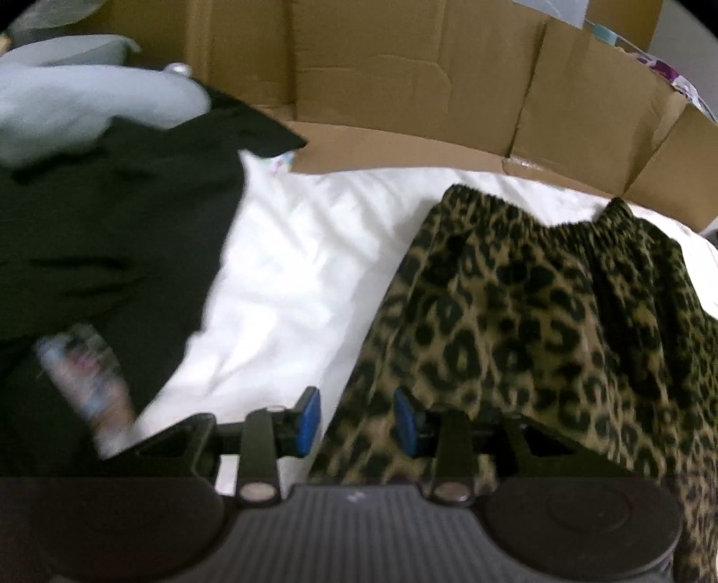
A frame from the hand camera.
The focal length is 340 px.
- Do you think the surface at [473, 146] or the surface at [338, 215] is closer to the camera?
- The surface at [338, 215].
- The surface at [164, 336] is less than 7.2 cm from camera, true? Reply YES or NO.
- NO.
- What's the distance to the surface at [104, 270] from the camera position? A rough figure will do.
- 16 cm.
- Does the surface at [335, 306] or the surface at [497, 136] sit farther from the camera?
- The surface at [497, 136].
- Estimate the distance from the camera to the surface at [319, 169]. A rough figure will do.
- 34 cm.
